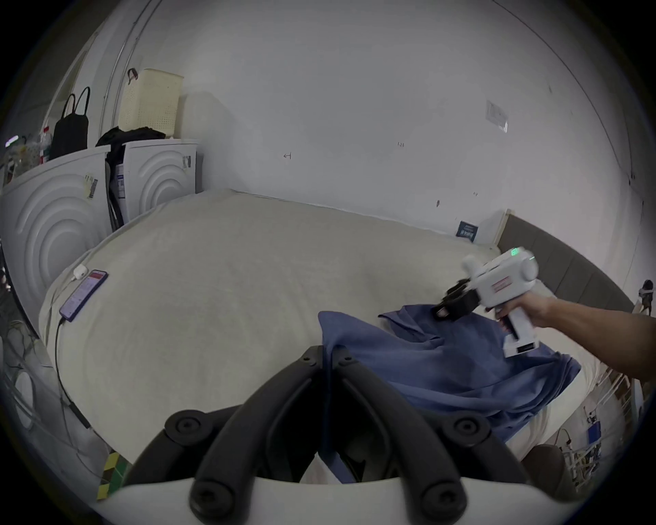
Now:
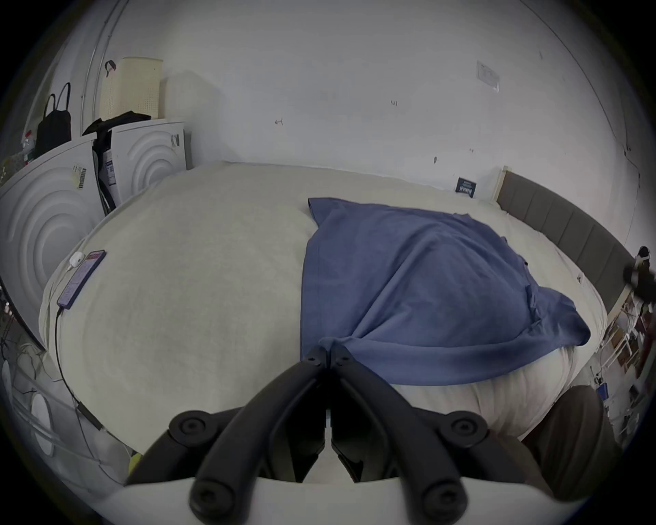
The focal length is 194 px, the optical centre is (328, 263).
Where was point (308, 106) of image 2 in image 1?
[316, 143]
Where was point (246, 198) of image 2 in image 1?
[241, 241]
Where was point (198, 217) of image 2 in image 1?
[194, 257]
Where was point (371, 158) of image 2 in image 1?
[374, 199]
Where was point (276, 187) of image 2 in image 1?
[273, 231]
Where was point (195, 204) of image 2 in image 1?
[194, 241]
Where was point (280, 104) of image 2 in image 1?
[290, 138]
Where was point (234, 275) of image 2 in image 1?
[217, 329]
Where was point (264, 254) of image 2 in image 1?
[246, 310]
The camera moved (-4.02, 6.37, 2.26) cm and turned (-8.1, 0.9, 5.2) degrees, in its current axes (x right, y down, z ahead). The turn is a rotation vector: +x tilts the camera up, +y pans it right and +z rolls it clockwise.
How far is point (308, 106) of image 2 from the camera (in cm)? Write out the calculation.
Same point in image 1: (316, 143)
Lens distortion: too large to triangulate
Depth by eye: about 86.5 cm
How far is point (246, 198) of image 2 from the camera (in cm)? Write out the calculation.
Same point in image 1: (241, 241)
Lens distortion: too large to triangulate
Depth by eye: about 46.5 cm
